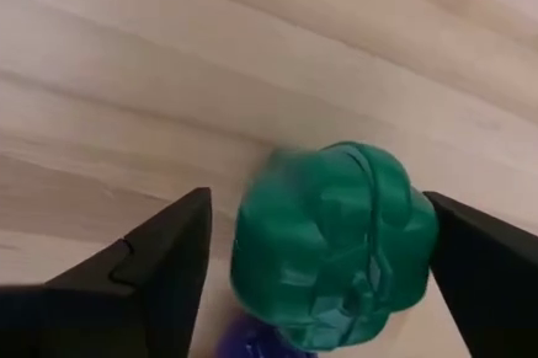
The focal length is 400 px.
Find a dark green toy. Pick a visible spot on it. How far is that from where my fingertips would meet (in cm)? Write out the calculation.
Where the fingertips would meet: at (313, 209), depth ~ 10.9 cm
Dark green toy: at (339, 224), depth ~ 8.2 cm
Ahead = object depth - fingertip depth = 8.2 - 10.9 = -2.7 cm
Right of the fingertips ~ 0.3 cm
Down from the fingertips ~ -0.1 cm
Distance = sqrt(ahead**2 + right**2 + down**2) = sqrt((-2.7)**2 + 0.3**2 + (-0.1)**2) = 2.7 cm
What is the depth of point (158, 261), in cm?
6.6
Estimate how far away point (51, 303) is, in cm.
3.8
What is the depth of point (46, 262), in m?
0.129
